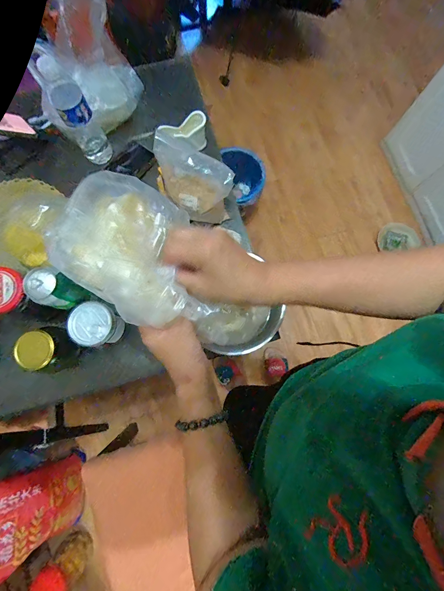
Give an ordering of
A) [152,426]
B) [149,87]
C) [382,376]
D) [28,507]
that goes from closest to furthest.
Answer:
[382,376] < [149,87] < [28,507] < [152,426]

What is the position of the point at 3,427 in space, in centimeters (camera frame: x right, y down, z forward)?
(-58.3, 35.3, 74.3)

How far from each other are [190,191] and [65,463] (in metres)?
1.222

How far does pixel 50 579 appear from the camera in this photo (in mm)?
1017

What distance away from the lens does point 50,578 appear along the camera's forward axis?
40.04 inches

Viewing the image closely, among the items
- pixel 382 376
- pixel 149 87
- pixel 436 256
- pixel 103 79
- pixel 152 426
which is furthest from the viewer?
pixel 152 426

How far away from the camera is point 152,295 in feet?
1.012

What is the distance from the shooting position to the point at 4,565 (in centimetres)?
83.7

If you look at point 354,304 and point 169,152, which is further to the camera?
point 169,152

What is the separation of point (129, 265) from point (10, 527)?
1.141 meters

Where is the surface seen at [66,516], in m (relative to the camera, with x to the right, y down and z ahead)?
(-0.583, 0.828, 1.041)

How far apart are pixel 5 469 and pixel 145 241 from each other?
118.0cm

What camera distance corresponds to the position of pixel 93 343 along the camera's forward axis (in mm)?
518

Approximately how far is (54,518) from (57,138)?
125.0 cm

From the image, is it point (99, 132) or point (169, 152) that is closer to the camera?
point (169, 152)

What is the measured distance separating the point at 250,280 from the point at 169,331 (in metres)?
0.118

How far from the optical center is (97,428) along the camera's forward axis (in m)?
1.179

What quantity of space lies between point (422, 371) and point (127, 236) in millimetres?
294

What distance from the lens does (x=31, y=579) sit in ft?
3.249

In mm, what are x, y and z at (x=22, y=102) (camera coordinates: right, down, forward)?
(-613, -596, 856)

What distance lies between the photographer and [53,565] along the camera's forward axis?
1.030m

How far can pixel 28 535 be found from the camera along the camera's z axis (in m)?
0.919
